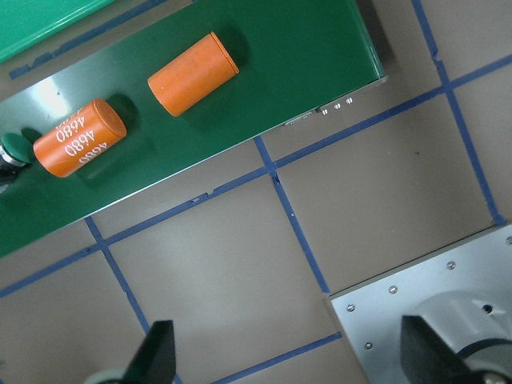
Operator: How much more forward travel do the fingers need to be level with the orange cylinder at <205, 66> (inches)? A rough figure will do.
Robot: The orange cylinder at <205, 66>: 9 inches.
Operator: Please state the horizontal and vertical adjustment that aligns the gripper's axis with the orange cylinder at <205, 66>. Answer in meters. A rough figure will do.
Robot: Move the gripper 0.06 meters left and 0.16 meters up.
